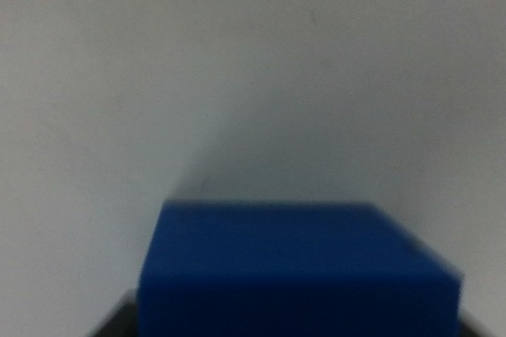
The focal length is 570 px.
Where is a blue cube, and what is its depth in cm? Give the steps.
Location: (299, 302)
Edge pixels: (139, 313), (457, 313)
Apparent size = 457 - 139 = 318 px
Actual size ~ 5.4 cm
Depth = focal length * actual size / apparent size = 570 * 5.4 / 318 = 9.7 cm
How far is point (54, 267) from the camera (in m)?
0.139
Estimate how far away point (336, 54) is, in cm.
13.8
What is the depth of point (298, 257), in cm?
10.4
